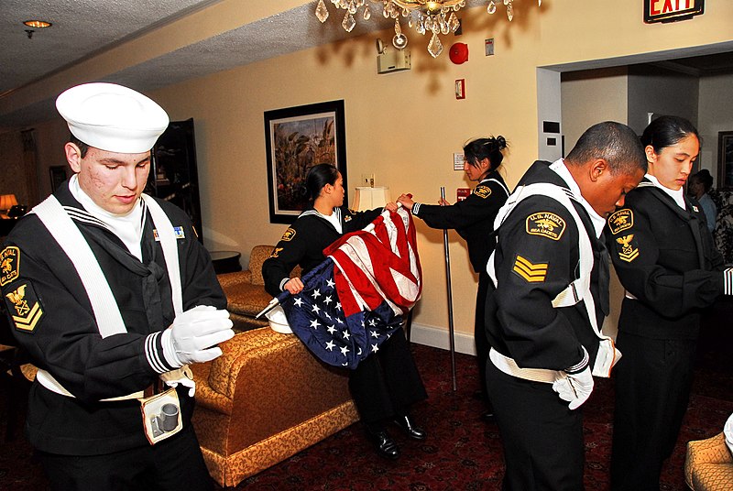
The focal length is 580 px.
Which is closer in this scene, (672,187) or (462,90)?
(672,187)

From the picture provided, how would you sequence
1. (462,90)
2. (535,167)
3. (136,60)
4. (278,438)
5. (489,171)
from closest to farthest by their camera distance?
1. (535,167)
2. (278,438)
3. (489,171)
4. (462,90)
5. (136,60)

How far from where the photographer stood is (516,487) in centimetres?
202

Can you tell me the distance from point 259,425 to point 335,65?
12.2ft

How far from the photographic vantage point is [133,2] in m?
4.49

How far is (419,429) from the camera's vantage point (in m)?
3.54

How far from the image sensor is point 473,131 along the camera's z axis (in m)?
4.76

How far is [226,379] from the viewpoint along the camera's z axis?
114 inches

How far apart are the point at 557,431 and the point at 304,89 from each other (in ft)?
15.8

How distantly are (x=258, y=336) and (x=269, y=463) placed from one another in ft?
2.30

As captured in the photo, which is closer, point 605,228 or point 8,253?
point 8,253

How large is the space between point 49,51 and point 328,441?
5.10 m

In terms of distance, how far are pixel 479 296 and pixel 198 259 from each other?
2.23 meters

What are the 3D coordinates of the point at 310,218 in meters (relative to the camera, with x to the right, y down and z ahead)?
(-0.35, -0.17, 3.63)

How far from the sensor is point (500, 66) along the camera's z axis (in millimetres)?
4527

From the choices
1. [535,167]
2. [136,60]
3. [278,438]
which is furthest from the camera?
[136,60]

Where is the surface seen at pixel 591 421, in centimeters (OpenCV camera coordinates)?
(142, 111, 367)

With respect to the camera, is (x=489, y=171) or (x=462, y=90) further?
(x=462, y=90)

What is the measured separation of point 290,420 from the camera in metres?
3.29

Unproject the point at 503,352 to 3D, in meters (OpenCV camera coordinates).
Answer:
(0.47, 0.37, 1.99)

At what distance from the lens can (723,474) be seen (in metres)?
1.77

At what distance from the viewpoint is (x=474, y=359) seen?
4895 mm

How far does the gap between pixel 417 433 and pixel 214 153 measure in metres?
4.86
